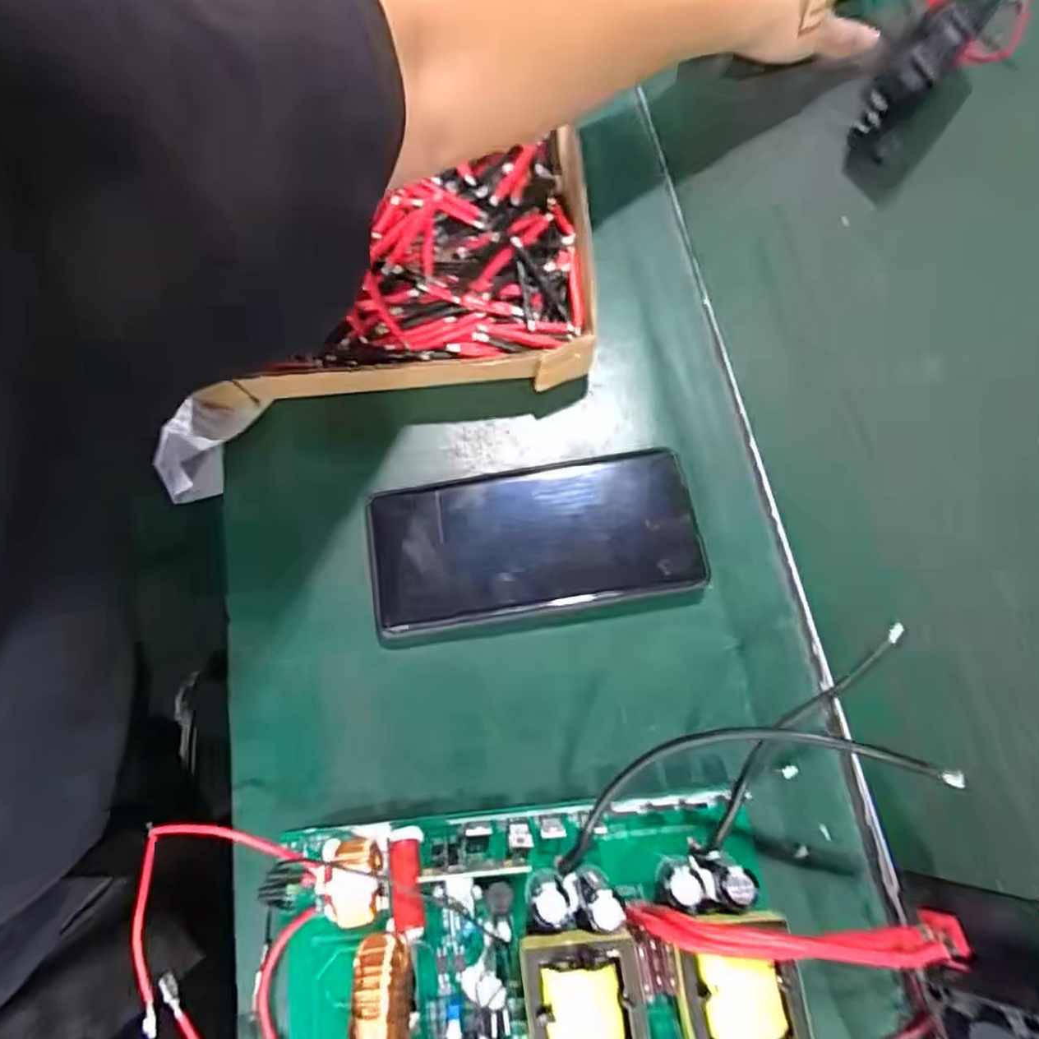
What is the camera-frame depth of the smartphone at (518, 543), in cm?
32.5
